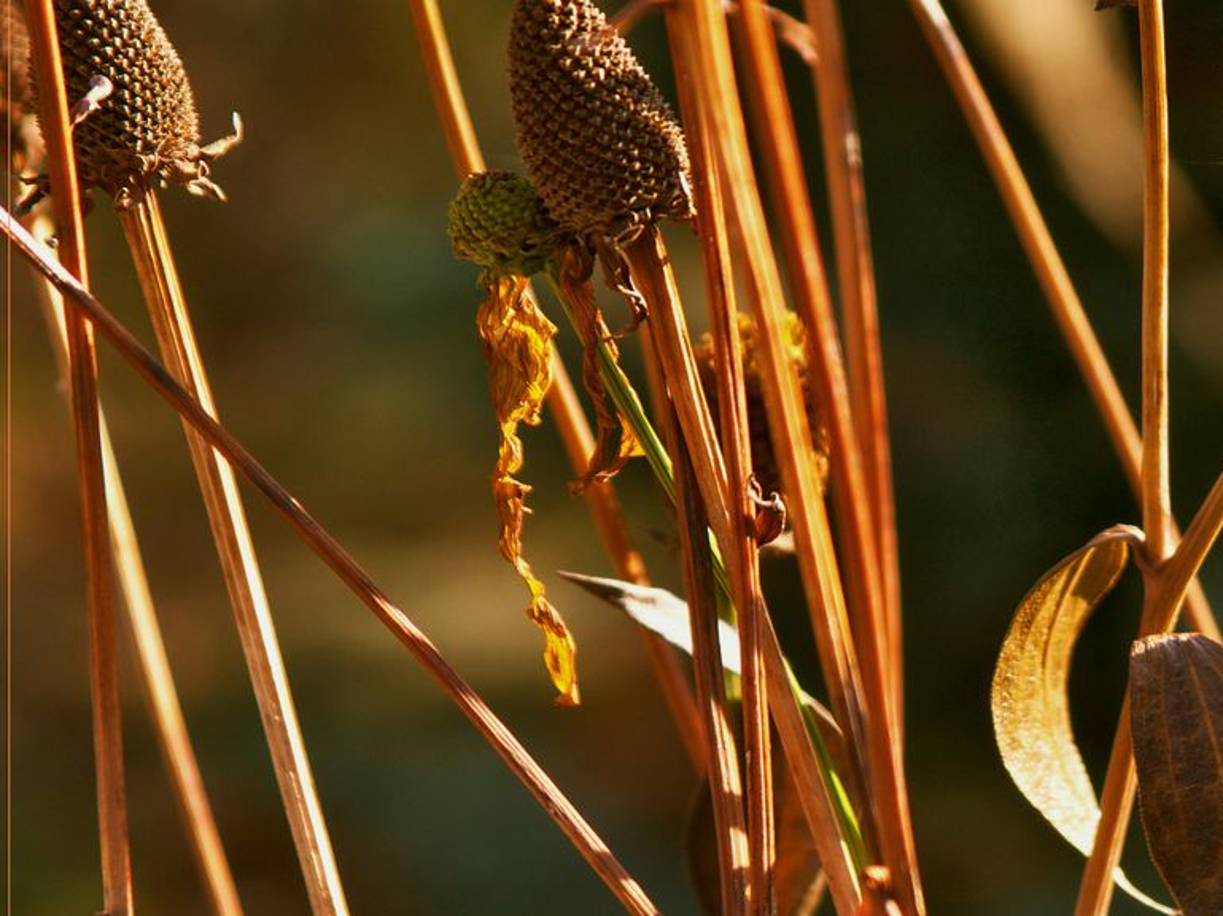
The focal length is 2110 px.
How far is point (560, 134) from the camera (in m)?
0.169
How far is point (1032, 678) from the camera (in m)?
0.200
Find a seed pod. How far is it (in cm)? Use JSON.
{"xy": [134, 78], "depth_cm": 18.3}
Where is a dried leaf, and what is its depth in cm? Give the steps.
Pixel: (517, 407)
Endpoints: (501, 274), (559, 703)
Size in pixels = √((559 − 501)² + (703 − 274)²) = 433 px
Actual size ≈ 3.7 cm
Distance from the camera = focal length × actual size / size in pixels = 2110 × 3.7 / 433 = 18.0 cm
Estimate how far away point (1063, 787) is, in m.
0.199
